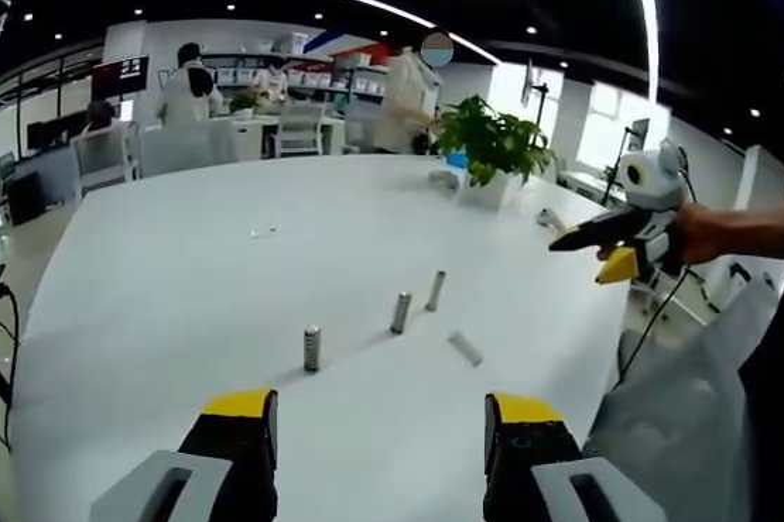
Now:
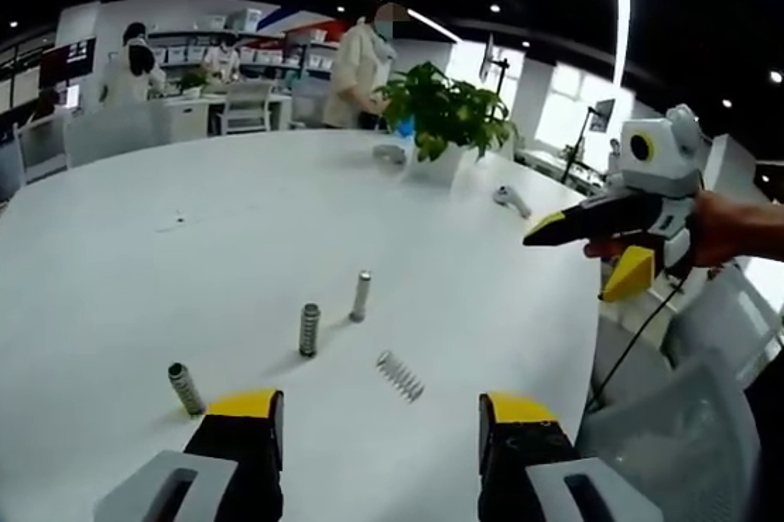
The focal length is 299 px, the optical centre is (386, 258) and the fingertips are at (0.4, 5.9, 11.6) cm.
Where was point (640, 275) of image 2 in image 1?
[624, 267]
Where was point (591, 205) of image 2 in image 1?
[600, 219]
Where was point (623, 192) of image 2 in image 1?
[626, 209]
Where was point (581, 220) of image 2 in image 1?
[592, 232]
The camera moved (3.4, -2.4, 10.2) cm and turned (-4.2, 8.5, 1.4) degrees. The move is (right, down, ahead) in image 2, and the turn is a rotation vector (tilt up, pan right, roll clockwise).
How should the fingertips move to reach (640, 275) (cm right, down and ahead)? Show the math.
Same point in image 1: (624, 267)
Lens distortion: too large to triangulate
Depth by eye ≈ 13.2 cm
Right of the camera ≈ 15.4 cm
Down from the camera ≈ 1.1 cm
Offset = (right, down, depth) - fingertips = (15.4, 1.1, 13.2) - (0.4, 5.9, 11.6) = (15.0, -4.8, 1.6) cm
Between the fingers? no
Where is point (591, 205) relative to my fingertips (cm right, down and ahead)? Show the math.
Same point in image 1: (600, 219)
Lens distortion: too large to triangulate
Depth by eye ≈ 22.9 cm
Right of the camera ≈ 19.2 cm
Down from the camera ≈ -5.0 cm
Offset = (right, down, depth) - fingertips = (19.2, -5.0, 22.9) - (0.4, 5.9, 11.6) = (18.8, -10.9, 11.3) cm
Between the fingers? no
